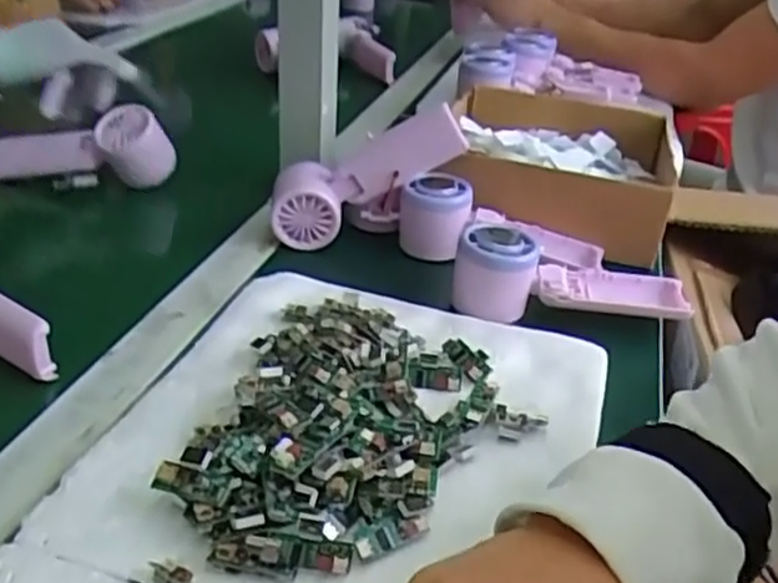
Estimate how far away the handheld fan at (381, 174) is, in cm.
63.6
